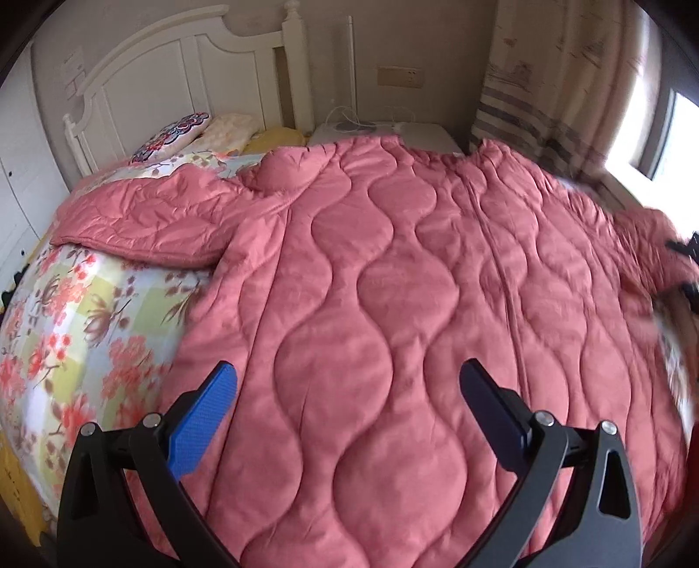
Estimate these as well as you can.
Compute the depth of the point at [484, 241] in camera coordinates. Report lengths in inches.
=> 9.3 inches
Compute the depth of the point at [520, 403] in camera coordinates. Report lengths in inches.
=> 2.8 inches
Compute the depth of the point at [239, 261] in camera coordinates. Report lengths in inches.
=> 8.4 inches
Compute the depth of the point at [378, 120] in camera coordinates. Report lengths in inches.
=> 36.5 inches
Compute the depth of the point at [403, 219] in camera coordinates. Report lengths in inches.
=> 10.4 inches
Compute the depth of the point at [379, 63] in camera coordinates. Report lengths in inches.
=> 29.7 inches
